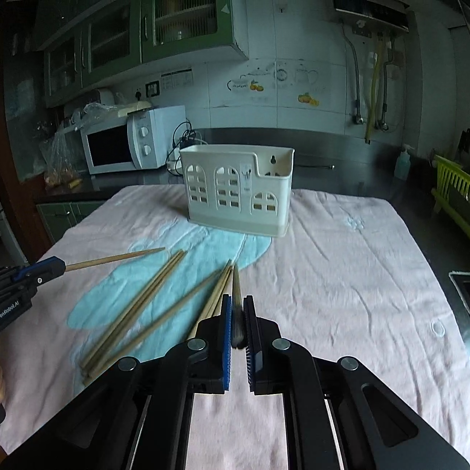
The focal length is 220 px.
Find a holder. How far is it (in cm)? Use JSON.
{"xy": [236, 188], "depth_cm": 35.3}
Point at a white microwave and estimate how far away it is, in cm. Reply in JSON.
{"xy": [134, 143], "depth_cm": 73.8}
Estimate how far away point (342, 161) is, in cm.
90.2
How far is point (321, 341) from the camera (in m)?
0.215
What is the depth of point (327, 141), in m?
0.906
